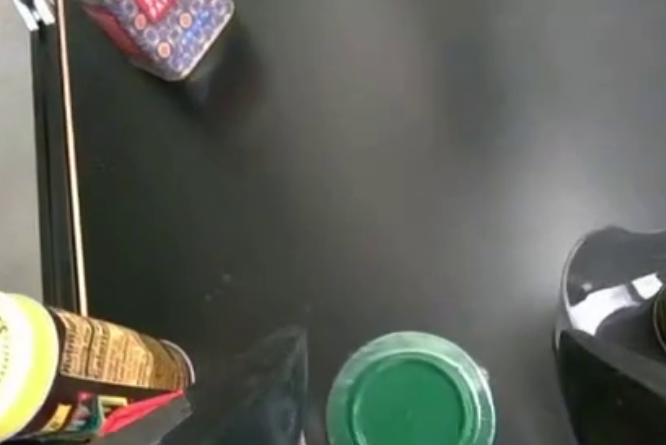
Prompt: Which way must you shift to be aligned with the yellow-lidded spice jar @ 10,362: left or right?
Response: left

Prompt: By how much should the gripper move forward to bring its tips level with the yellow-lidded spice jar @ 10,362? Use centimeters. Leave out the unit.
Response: 4.5

